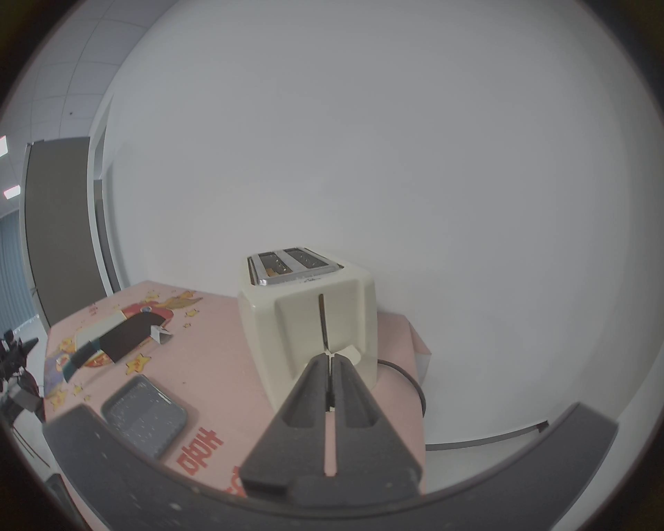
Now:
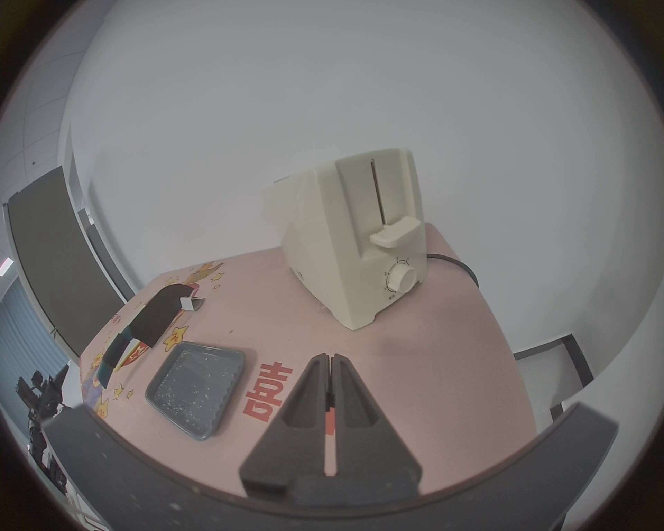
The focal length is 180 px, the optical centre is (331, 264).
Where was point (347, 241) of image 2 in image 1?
[279, 367]
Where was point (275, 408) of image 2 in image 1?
[201, 467]
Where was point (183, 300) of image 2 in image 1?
[153, 328]
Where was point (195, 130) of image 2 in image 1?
[205, 167]
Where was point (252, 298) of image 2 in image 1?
[212, 355]
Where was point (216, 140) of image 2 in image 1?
[220, 184]
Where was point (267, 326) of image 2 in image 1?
[215, 391]
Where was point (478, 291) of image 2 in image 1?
[419, 415]
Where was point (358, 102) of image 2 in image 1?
[355, 184]
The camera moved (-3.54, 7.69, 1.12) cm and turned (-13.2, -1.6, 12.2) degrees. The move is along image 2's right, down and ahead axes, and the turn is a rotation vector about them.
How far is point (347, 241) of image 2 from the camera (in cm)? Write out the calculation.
In image 1: (279, 367)
Lens distortion: too large to triangulate
Estimated depth ≈ 13.8 cm
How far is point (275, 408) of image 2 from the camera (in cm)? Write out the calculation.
In image 1: (201, 467)
Lens distortion: too large to triangulate
Estimated depth ≈ 12.9 cm
